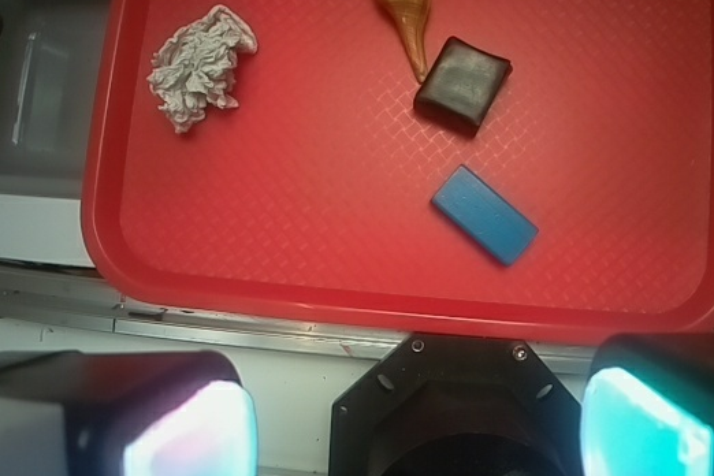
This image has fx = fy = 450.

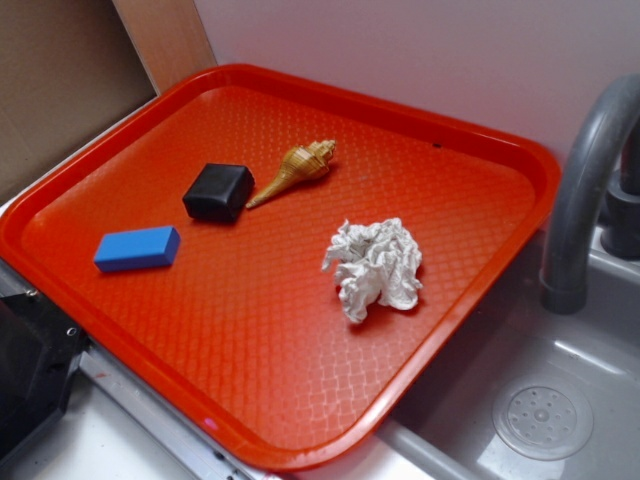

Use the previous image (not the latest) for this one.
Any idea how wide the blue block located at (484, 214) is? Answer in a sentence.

The width across the blue block located at (484, 214) works out to 1.2 in.

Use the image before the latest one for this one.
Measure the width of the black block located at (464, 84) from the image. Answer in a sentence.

Width-wise, the black block located at (464, 84) comes in at 1.7 in.

